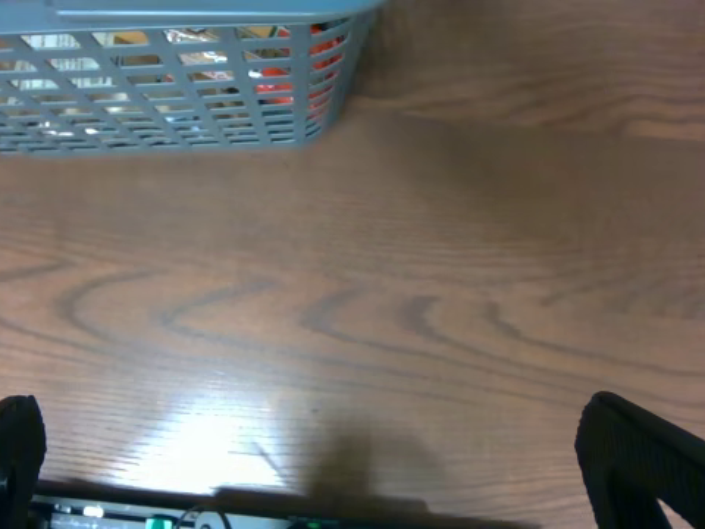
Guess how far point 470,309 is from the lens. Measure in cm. 46.3 cm
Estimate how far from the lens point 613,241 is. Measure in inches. 18.9 in
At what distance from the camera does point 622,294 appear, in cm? 47.3 cm
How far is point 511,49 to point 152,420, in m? 0.513 m
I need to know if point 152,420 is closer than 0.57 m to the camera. yes
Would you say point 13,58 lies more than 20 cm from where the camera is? yes
